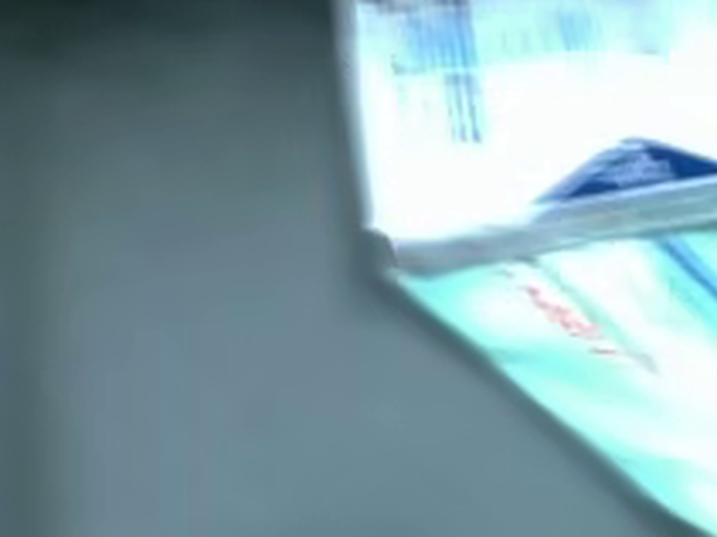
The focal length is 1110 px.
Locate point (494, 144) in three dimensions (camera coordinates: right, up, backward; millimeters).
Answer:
(29, 27, -245)

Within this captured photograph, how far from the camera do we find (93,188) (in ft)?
0.938

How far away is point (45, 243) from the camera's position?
285 mm

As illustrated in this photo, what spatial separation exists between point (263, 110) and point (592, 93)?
0.086 meters

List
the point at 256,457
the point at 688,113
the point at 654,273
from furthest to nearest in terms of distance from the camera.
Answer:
the point at 256,457
the point at 654,273
the point at 688,113

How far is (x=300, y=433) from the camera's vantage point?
0.928 ft

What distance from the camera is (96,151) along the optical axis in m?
0.286

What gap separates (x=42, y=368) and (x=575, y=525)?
0.143m

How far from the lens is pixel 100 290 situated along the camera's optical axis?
285mm

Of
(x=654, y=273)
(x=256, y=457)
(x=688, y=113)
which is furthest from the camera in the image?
(x=256, y=457)

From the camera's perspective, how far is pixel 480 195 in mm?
242

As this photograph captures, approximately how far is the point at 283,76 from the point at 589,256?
91 millimetres

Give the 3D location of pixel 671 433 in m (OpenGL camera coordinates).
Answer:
(0.074, -0.039, -0.266)

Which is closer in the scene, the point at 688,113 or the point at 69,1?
the point at 688,113

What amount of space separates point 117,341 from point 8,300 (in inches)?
1.22

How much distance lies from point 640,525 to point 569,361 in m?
0.048

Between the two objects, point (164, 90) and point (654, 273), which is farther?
point (164, 90)

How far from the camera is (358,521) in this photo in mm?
281

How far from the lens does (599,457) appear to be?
28.2 cm

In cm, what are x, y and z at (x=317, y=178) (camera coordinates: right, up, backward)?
(-1.1, 2.3, -28.5)

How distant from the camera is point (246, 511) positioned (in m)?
0.282

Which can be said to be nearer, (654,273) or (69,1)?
(654,273)

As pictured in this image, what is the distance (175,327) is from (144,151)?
47 mm
